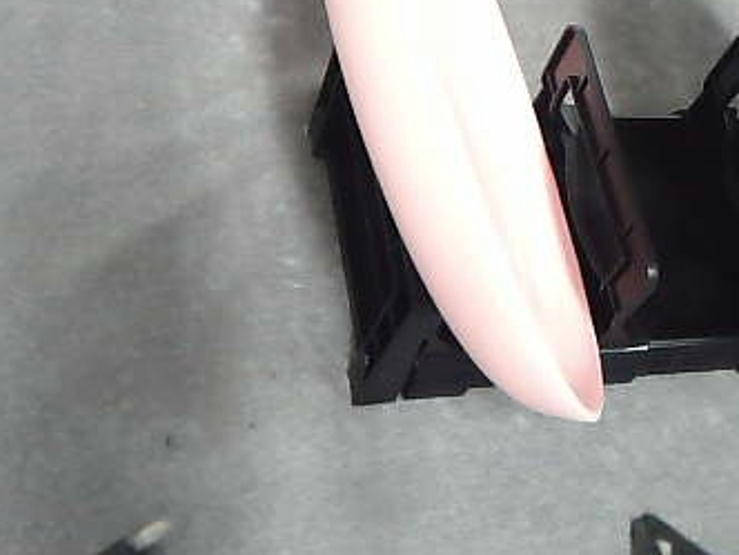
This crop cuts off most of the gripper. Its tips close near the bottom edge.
TCP lateral offset to the pink plate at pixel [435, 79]:
0.7 centimetres to the right
jaw tips to the pink plate forward along the approach axis:
13.2 centimetres
Own-frame vertical TCP shift toward the pink plate:
Up
